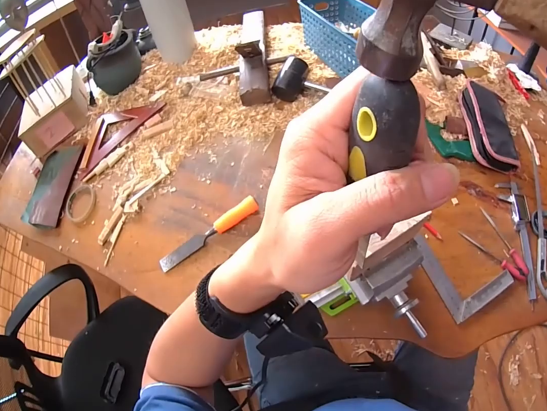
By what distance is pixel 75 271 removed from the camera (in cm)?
60.7

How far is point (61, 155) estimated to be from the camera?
0.677 meters

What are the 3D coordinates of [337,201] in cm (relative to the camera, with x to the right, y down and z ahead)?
(2.6, -0.2, 12.4)

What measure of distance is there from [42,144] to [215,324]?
791mm

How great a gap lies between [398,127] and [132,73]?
32.30 inches

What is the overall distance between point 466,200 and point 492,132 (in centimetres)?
14.2

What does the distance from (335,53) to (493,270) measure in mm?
521

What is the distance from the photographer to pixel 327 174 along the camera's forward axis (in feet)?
0.459

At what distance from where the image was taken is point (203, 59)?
2.474ft

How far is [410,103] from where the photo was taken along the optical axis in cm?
10.1

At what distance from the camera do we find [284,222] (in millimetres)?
139

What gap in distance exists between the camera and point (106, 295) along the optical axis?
0.709m

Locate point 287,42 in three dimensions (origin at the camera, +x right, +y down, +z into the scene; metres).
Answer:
(0.025, -0.399, 0.695)

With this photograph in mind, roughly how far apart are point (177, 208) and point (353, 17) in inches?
24.09

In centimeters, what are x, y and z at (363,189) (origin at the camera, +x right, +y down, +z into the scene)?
(3.6, -0.6, 12.1)

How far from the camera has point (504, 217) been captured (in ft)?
1.475

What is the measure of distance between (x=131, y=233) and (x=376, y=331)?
0.451m

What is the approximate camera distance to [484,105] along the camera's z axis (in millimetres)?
493
